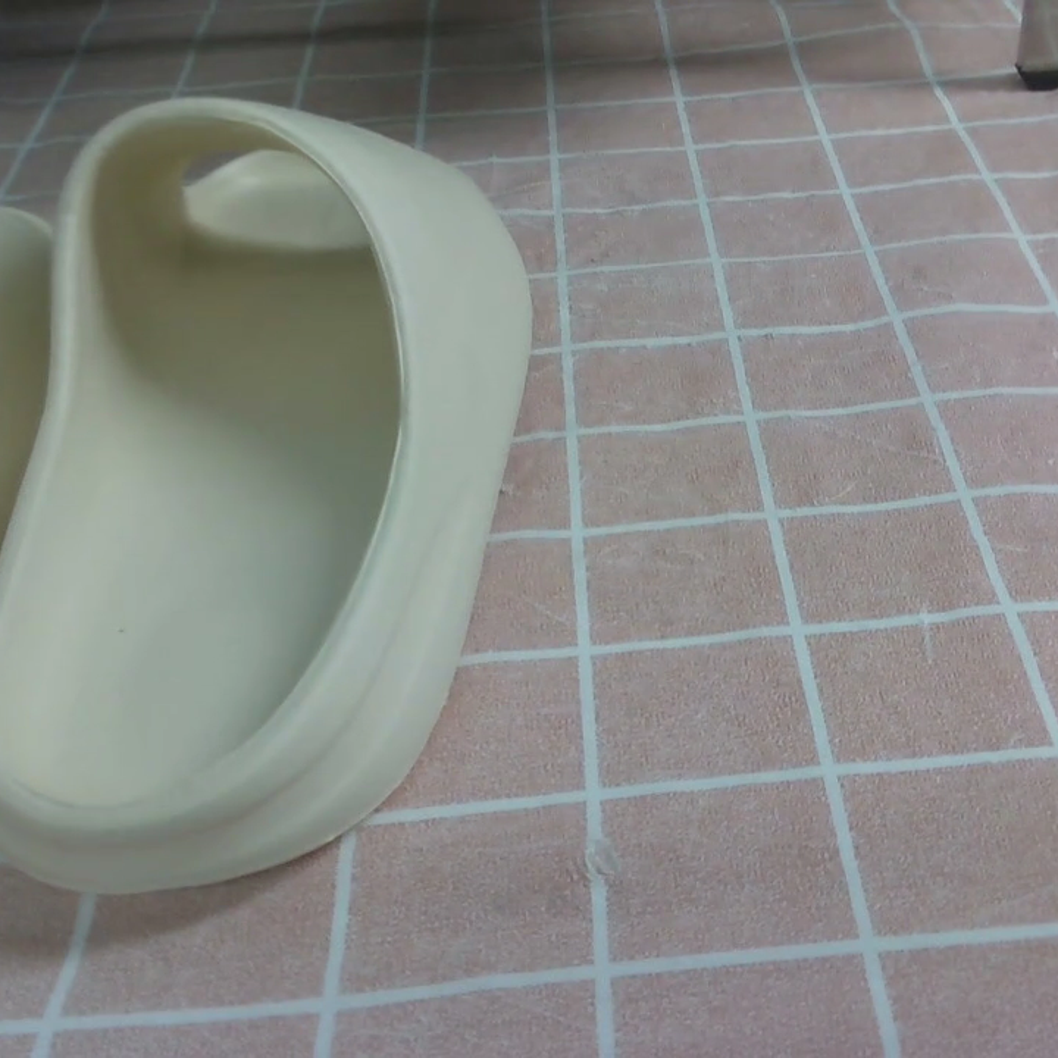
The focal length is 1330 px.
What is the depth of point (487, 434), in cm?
32.5
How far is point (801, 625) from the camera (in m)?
0.31
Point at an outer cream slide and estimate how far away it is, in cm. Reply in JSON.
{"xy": [219, 641], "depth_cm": 28.5}
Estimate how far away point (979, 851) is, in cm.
26.0
